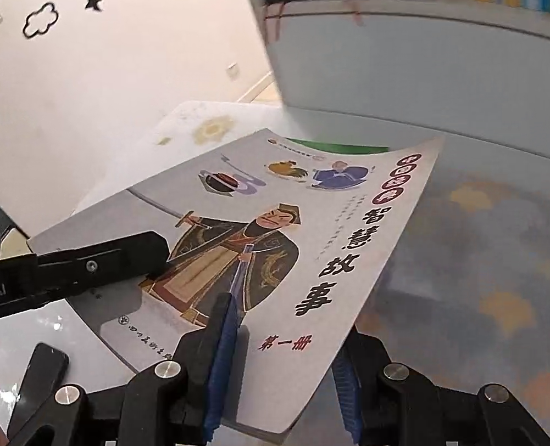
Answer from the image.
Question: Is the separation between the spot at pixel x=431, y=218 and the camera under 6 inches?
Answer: no

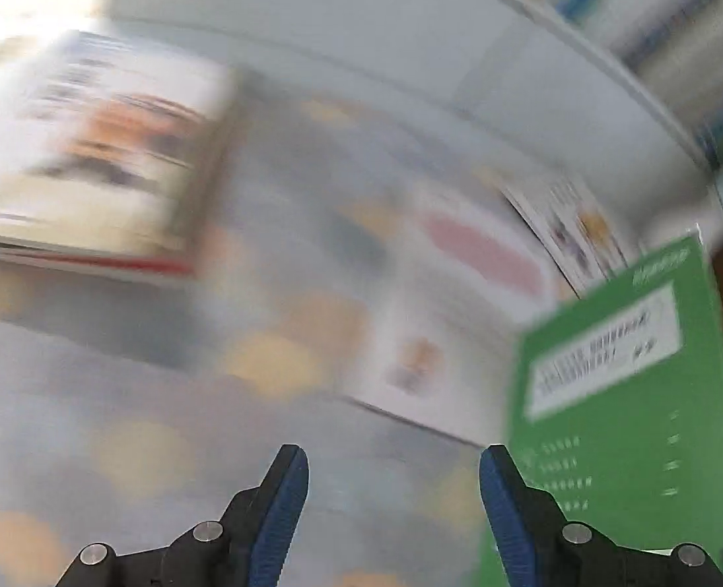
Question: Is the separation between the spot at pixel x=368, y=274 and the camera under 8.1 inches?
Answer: no

